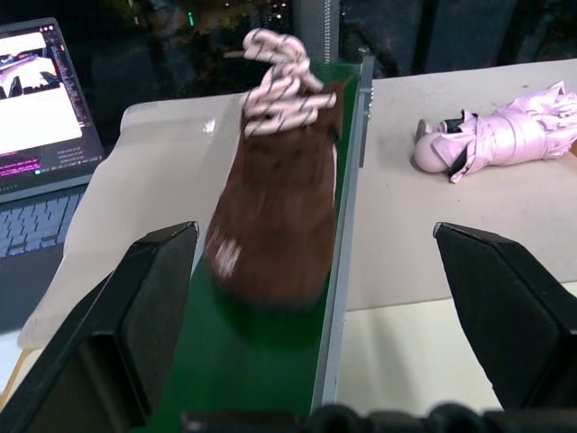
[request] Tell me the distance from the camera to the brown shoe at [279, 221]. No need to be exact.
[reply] 17 centimetres, roughly.
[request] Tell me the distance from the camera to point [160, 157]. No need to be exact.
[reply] 41 centimetres, roughly.
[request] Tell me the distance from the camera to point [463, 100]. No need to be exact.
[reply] 47 centimetres, roughly.
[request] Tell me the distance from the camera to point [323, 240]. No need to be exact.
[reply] 17 centimetres, roughly.
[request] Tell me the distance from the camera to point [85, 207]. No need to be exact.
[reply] 36 centimetres, roughly.
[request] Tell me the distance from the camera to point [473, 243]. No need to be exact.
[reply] 9 centimetres, roughly.
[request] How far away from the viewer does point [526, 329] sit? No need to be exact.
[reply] The depth is 7 centimetres.
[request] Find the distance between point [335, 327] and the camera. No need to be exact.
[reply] It's 15 centimetres away.
